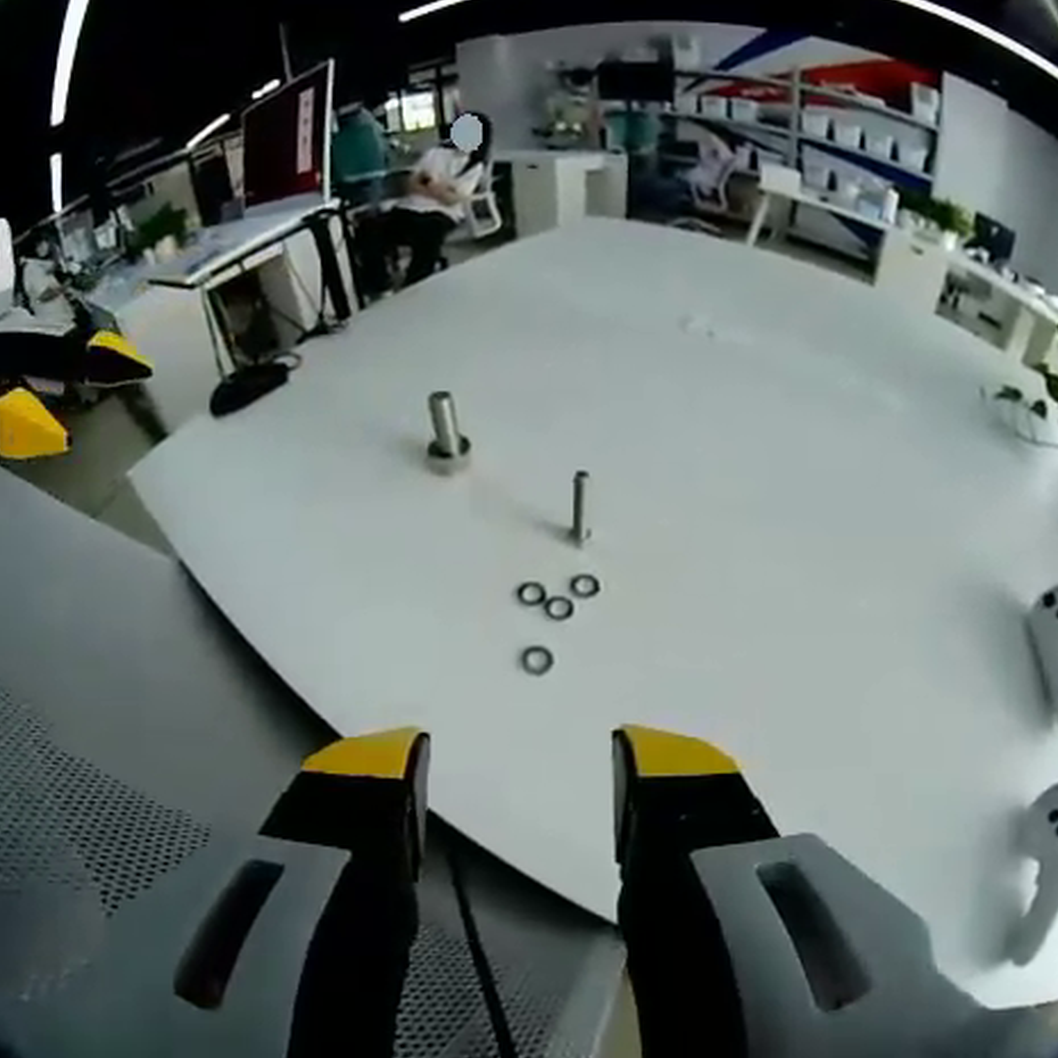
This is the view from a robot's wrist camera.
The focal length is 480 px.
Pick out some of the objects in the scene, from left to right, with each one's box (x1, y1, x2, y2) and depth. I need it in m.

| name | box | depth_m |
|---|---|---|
| white desk | [86, 193, 357, 430] | 1.521 |
| thin metal bolt | [428, 391, 462, 457] | 0.350 |
| white desk | [494, 150, 628, 237] | 2.847 |
| black metal ring | [521, 646, 555, 676] | 0.268 |

